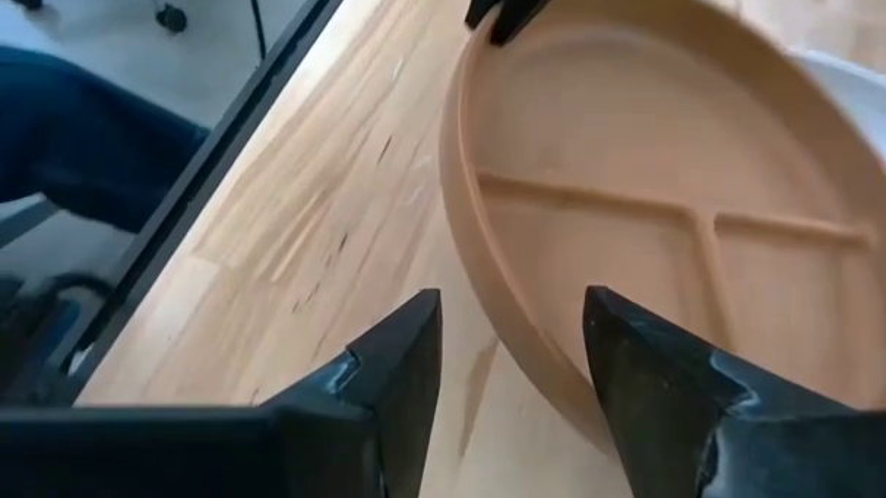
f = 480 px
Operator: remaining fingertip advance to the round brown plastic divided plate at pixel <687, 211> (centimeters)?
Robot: Around 5.5 cm forward.
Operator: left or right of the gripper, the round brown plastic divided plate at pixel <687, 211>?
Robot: Right.
